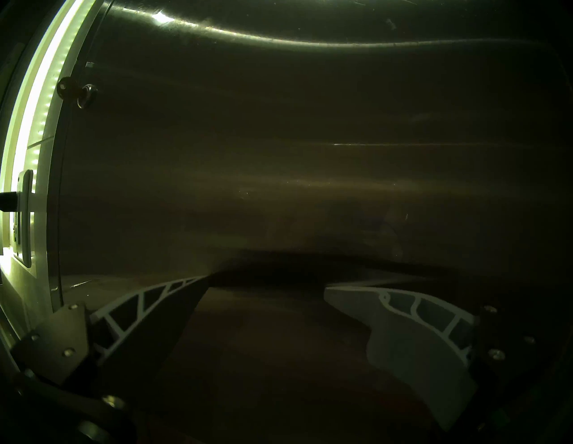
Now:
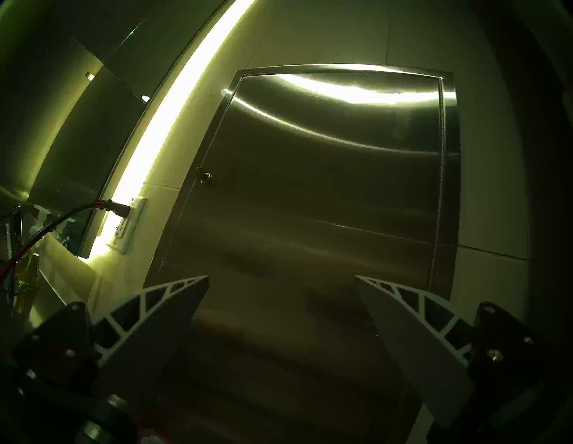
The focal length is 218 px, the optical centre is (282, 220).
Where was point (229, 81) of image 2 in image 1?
out of view
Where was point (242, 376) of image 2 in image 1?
out of view
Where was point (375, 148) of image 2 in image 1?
out of view
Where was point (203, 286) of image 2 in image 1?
on the gripper
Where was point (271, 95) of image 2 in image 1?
out of view
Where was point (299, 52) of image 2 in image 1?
out of view
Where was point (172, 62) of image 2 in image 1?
out of view
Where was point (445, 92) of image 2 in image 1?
out of view
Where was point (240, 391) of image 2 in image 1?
out of view
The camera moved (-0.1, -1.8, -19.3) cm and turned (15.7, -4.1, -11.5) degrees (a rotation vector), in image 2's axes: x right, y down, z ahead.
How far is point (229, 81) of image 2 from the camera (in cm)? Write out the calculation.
Match in image 1: out of view, so can't triangulate
Depth by eye ≈ 45.9 cm
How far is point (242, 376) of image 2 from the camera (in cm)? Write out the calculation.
Match in image 1: out of view, so can't triangulate
Depth by eye ≈ 26.6 cm
